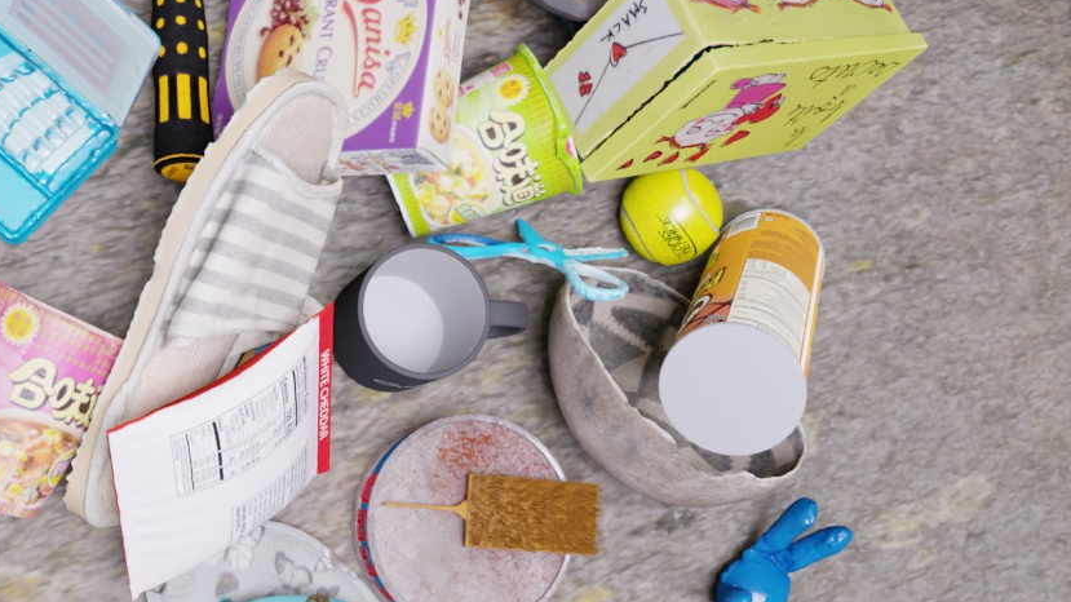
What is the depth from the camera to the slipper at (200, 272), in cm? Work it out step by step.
Edge pixels: (290, 69), (114, 526)
Physical size parallel to the image plane ≈ 26.2 cm
Size in the image = √((290 - 114)² + (526 - 69)²) = 490 px
Focal length ≈ 1190 px
Distance = focal length · physical size / size in the image = 1190 · 26.2 / 490 = 63.6 cm
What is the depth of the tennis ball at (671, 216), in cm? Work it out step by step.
Edge pixels: (618, 216), (723, 216)
Physical size parallel to the image plane ≈ 6.9 cm
Size in the image = 723 - 618 = 105 px
Distance = focal length · physical size / size in the image = 1190 · 6.9 / 105 = 78.2 cm
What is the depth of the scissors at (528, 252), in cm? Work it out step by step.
Edge pixels: (432, 234), (627, 293)
Physical size parallel to the image plane ≈ 12.4 cm
Size in the image = √((627 - 432)² + (293 - 234)²) = 204 px
Distance = focal length · physical size / size in the image = 1190 · 12.4 / 204 = 72.3 cm
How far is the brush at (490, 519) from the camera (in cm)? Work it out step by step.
Edge pixels: (382, 504), (597, 519)
Physical size parallel to the image plane ≈ 12.6 cm
Size in the image = √((597 - 382)² + (519 - 504)²) = 216 px
Distance = focal length · physical size / size in the image = 1190 · 12.6 / 216 = 69.4 cm
